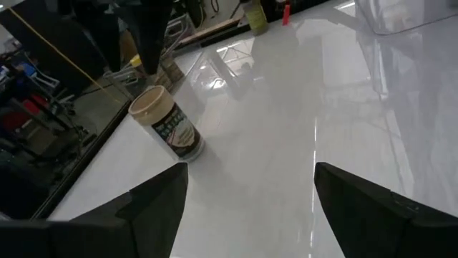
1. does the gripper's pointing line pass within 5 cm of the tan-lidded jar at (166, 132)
Nope.
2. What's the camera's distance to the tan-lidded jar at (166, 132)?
31.4 cm.
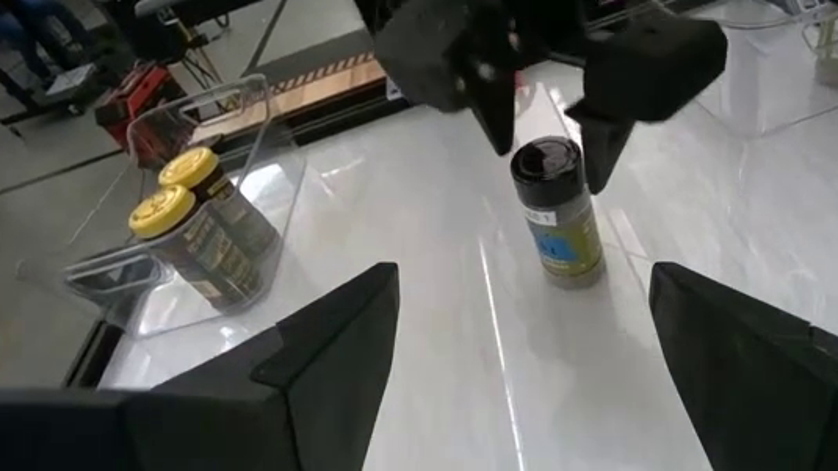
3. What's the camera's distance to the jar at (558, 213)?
30.1 cm.
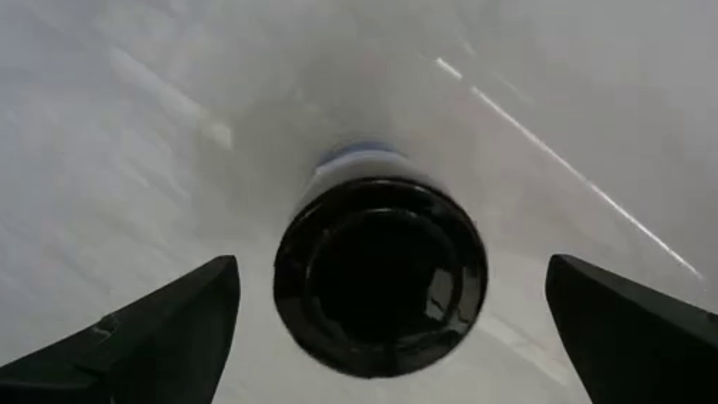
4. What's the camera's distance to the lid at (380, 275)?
9.4 cm.
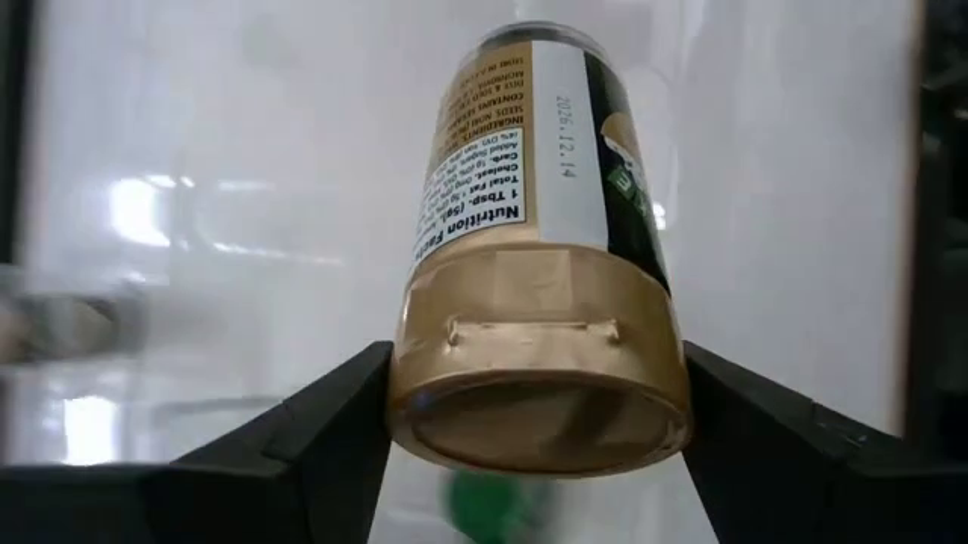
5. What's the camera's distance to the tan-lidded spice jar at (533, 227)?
8.7 cm.
